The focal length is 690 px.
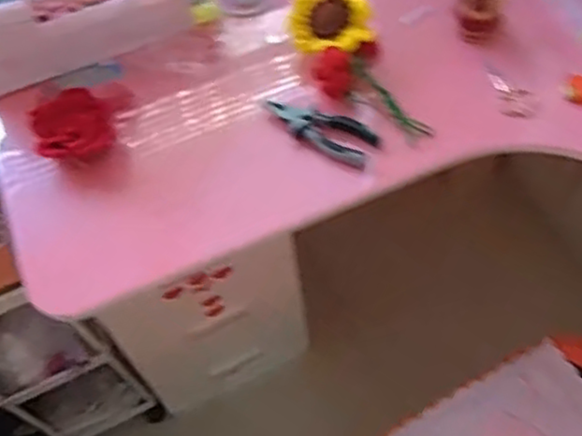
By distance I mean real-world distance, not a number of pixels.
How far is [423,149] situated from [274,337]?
1.943 ft

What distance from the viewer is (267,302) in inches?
46.33

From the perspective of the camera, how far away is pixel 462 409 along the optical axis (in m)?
0.948

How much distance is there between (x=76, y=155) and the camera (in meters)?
0.833

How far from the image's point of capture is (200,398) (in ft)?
4.832

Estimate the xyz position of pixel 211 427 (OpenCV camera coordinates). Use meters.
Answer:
(-0.166, 0.450, 1.531)

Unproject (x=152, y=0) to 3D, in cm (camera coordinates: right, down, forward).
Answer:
(-18.2, -28.9, 91.9)

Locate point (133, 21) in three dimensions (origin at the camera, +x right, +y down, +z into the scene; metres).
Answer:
(-0.207, -0.262, 0.923)

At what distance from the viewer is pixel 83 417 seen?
136.1 cm

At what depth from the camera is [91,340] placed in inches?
45.76

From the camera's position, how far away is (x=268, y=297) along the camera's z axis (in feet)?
3.831

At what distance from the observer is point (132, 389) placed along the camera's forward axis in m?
1.381

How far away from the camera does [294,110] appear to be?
85.9 cm
